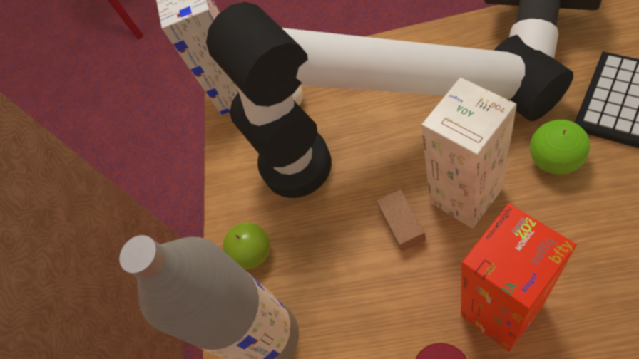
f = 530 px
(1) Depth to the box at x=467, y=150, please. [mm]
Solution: Approx. 517 mm
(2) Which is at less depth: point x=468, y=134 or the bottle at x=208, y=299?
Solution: The bottle at x=208, y=299
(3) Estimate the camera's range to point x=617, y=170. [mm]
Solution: Approx. 667 mm
